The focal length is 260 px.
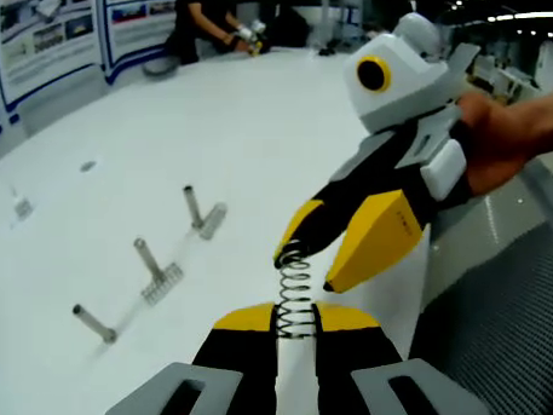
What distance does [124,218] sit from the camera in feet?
1.033

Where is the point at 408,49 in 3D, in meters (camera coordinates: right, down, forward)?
(0.087, -0.103, 0.129)

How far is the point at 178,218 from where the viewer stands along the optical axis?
12.47 inches

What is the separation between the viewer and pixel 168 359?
0.603 ft

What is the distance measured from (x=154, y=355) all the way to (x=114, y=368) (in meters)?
0.047

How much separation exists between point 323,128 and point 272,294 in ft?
1.233

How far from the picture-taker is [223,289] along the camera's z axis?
24.2 centimetres

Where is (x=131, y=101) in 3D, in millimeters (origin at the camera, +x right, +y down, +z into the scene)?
(-509, -354, 730)

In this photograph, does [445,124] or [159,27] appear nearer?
[445,124]

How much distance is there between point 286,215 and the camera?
31.8 centimetres

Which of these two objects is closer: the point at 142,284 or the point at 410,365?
the point at 410,365

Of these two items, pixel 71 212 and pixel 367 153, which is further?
pixel 71 212

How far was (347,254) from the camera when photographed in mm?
103

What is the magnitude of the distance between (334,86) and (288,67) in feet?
1.145

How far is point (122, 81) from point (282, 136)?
2179 mm

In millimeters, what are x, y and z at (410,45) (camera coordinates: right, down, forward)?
(93, -111, 134)

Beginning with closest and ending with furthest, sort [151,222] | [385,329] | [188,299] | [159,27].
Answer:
[385,329], [188,299], [151,222], [159,27]

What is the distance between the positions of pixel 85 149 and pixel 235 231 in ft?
1.553

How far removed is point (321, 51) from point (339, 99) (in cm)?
84.8

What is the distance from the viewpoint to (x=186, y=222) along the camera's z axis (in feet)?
1.025

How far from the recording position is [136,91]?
0.830 m

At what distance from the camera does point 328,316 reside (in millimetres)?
95

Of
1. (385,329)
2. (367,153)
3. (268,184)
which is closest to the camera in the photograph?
(367,153)
